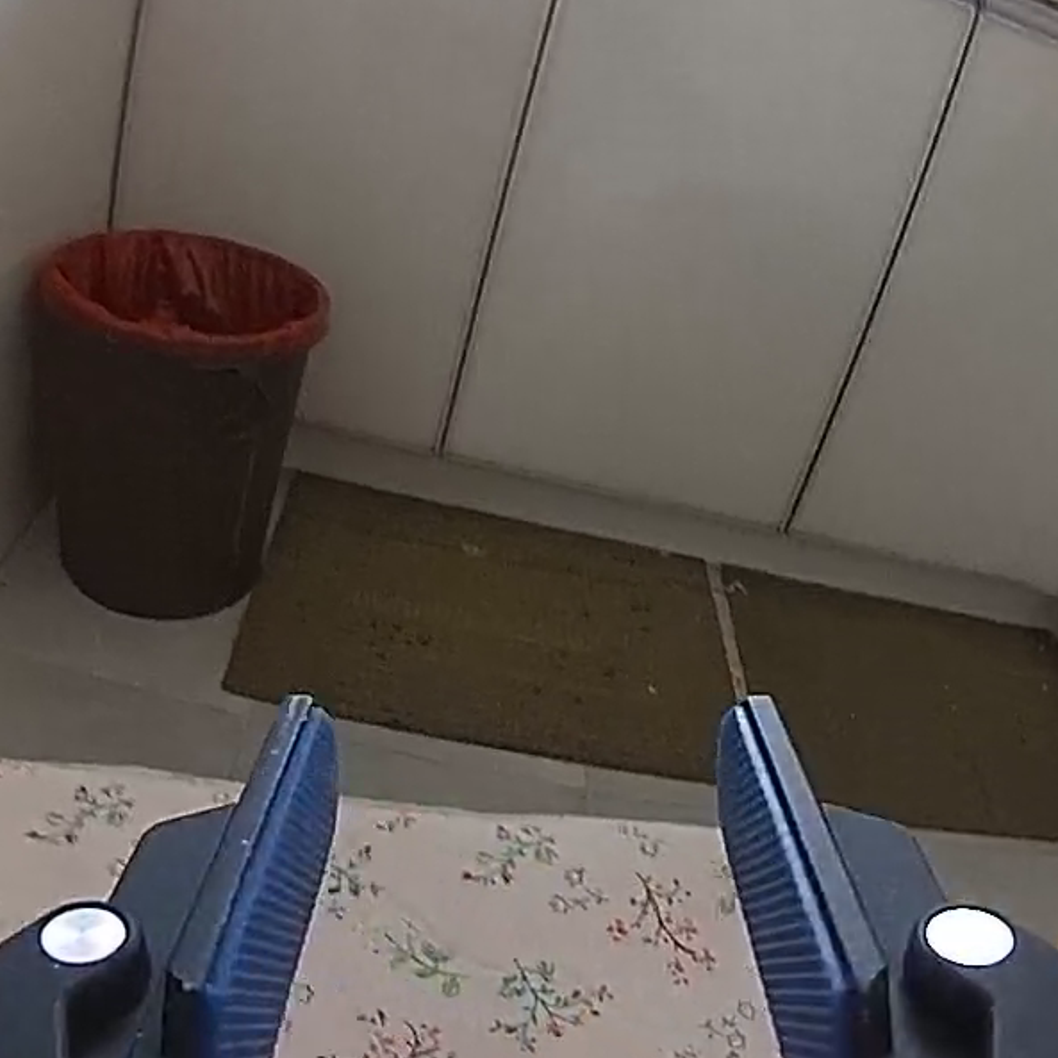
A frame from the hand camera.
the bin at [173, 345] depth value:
823 millimeters.
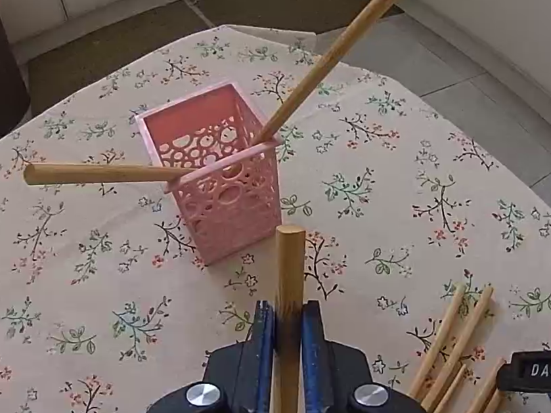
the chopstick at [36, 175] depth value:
139 millimeters.
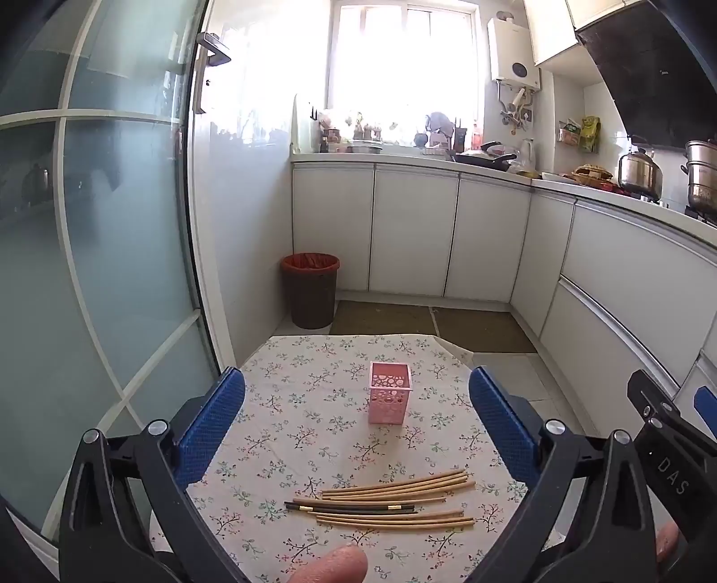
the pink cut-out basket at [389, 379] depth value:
534 millimeters.
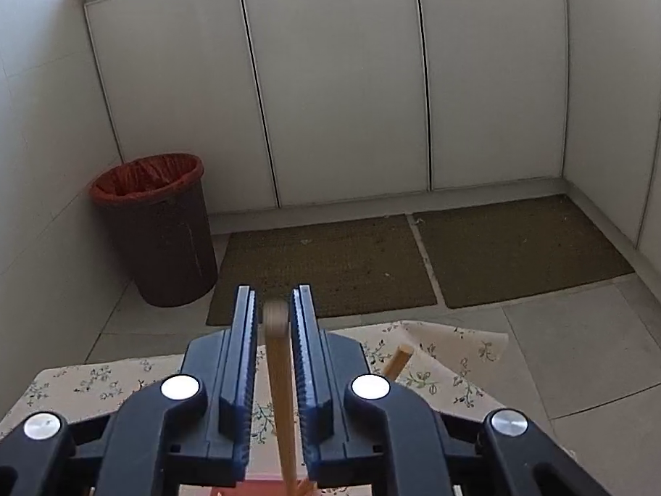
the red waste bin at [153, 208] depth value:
883 millimeters.
